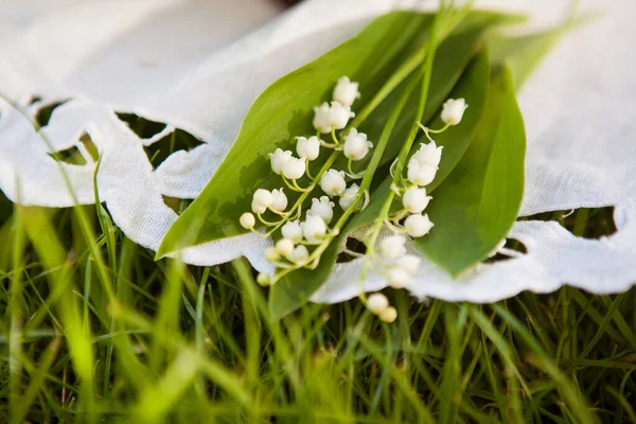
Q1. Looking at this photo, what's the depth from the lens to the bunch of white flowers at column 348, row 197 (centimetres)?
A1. 25.0 centimetres

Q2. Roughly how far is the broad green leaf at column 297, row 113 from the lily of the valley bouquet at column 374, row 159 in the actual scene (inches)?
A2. 1.2 inches

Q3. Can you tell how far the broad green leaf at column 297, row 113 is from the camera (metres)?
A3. 0.273 metres

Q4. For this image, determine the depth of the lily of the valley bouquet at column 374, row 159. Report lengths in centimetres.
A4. 25.6 centimetres

